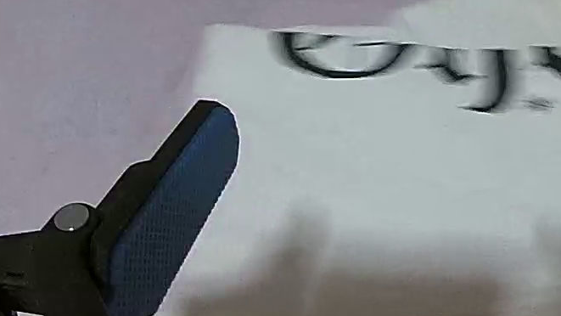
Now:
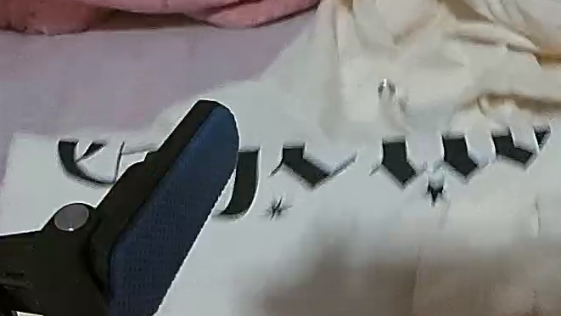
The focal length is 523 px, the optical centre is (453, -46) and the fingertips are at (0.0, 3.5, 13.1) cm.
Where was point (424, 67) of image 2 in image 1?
out of view
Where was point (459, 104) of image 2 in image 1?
out of view
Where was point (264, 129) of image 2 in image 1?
[510, 33]
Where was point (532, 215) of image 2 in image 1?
out of view
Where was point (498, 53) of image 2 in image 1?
out of view
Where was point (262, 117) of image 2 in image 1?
[510, 23]
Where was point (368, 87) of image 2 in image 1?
out of view
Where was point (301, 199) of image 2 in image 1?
out of view
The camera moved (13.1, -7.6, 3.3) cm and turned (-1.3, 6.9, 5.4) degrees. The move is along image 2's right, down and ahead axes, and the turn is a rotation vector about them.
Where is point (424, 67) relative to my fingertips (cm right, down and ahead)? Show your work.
Match in image 1: out of view, so can't triangulate
Estimated depth ~ 39.0 cm
Right of the camera ~ -2.2 cm
Down from the camera ~ 8.6 cm
From the fingertips = (right, down, depth) - fingertips = (-2.2, 8.6, 39.0) - (0.0, 3.5, 13.1) = (-2.2, 5.1, 25.9) cm
Between the fingers? no
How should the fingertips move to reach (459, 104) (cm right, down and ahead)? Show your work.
Match in image 1: out of view, so can't triangulate
Estimated depth ~ 36.7 cm
Right of the camera ~ 0.5 cm
Down from the camera ~ 10.9 cm
From the fingertips = (right, down, depth) - fingertips = (0.5, 10.9, 36.7) - (0.0, 3.5, 13.1) = (0.5, 7.4, 23.6) cm
Between the fingers? no
